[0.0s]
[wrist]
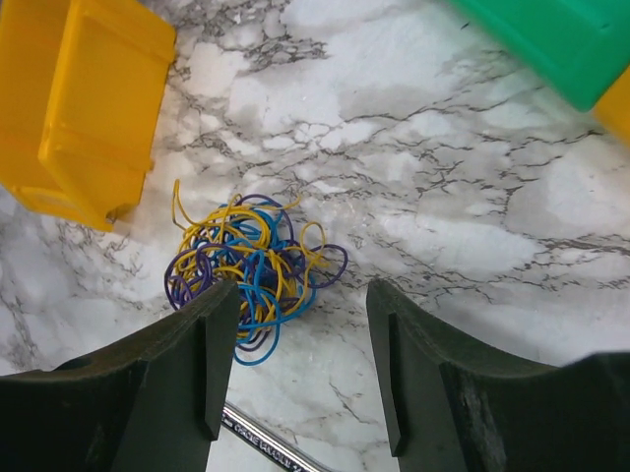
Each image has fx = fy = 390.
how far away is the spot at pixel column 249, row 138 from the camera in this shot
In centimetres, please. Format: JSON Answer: {"estimate_cm": 25.9}
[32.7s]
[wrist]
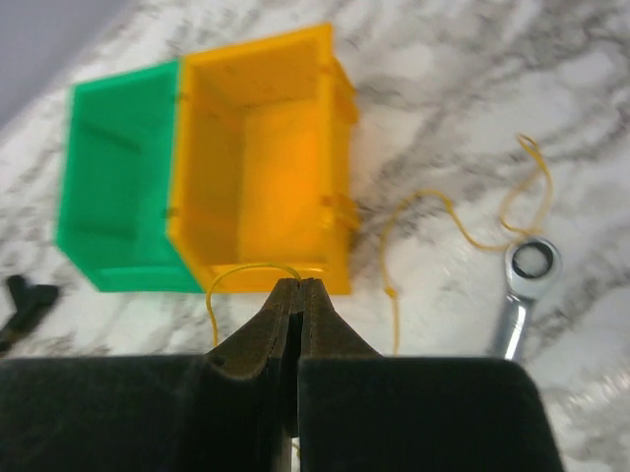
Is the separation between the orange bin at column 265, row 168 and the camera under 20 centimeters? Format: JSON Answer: {"estimate": false}
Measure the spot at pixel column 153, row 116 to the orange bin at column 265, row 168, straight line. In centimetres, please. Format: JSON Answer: {"estimate_cm": 12.7}
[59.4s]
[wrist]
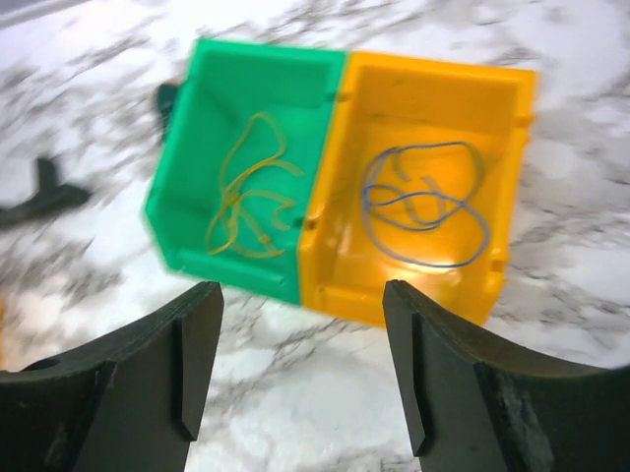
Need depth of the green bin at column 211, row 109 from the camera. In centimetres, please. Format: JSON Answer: {"estimate_cm": 32.1}
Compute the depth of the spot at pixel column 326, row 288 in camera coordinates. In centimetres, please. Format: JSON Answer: {"estimate_cm": 27.1}
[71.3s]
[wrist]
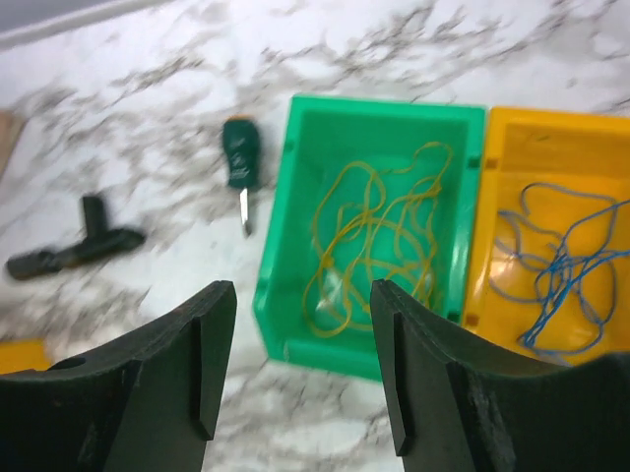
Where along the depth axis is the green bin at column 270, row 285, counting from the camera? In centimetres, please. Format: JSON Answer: {"estimate_cm": 23.7}
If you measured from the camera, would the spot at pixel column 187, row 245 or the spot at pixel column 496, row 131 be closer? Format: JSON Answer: {"estimate": "spot at pixel column 496, row 131"}
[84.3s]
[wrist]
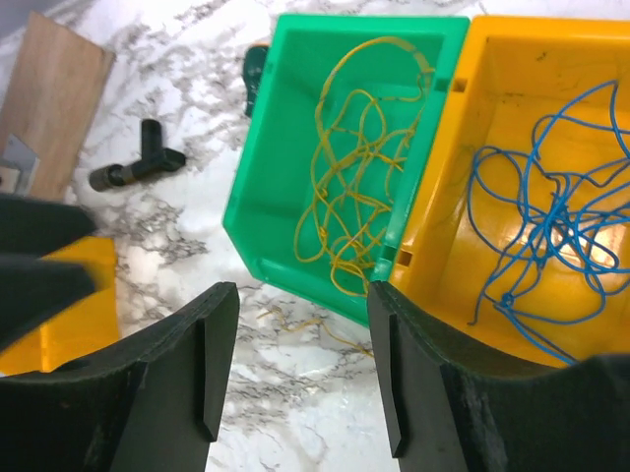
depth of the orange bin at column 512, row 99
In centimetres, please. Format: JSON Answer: {"estimate_cm": 23.7}
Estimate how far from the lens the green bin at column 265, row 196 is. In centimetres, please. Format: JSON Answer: {"estimate_cm": 27.0}
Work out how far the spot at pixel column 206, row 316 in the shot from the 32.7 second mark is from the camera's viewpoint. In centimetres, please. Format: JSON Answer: {"estimate_cm": 34.4}
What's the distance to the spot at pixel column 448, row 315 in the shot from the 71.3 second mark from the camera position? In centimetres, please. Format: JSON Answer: {"estimate_cm": 21.4}
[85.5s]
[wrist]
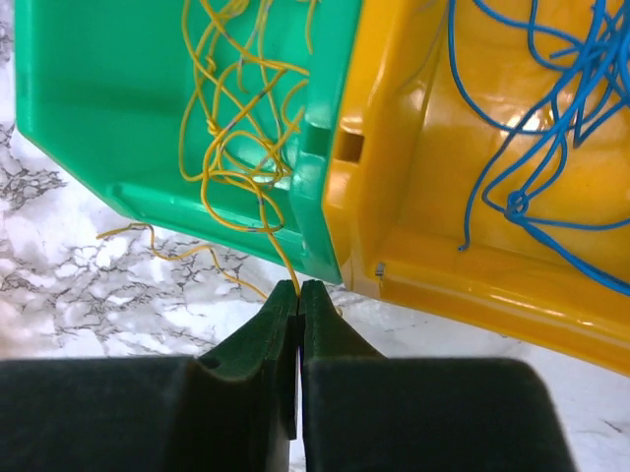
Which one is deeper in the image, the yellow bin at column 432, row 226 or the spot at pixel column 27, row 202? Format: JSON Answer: {"estimate": "spot at pixel column 27, row 202"}
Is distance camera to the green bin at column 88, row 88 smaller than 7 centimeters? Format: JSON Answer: {"estimate": false}
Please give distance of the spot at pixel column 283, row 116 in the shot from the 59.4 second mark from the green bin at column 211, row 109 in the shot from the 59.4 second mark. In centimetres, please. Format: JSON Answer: {"estimate_cm": 6.2}
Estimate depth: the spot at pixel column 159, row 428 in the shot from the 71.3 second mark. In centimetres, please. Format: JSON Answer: {"estimate_cm": 7.8}
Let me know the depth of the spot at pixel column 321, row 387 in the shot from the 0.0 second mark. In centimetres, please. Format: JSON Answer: {"estimate_cm": 21.1}
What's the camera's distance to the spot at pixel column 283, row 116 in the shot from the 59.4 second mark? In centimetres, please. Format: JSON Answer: {"estimate_cm": 34.6}
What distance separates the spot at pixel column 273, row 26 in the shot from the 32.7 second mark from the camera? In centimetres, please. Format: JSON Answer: {"estimate_cm": 36.7}
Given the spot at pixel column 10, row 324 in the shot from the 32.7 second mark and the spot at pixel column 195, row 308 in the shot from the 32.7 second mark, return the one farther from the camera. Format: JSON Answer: {"estimate": "spot at pixel column 10, row 324 in the shot from the 32.7 second mark"}
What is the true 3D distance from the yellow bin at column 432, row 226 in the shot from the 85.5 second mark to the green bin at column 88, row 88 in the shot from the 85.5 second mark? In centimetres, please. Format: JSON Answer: {"estimate_cm": 14.8}
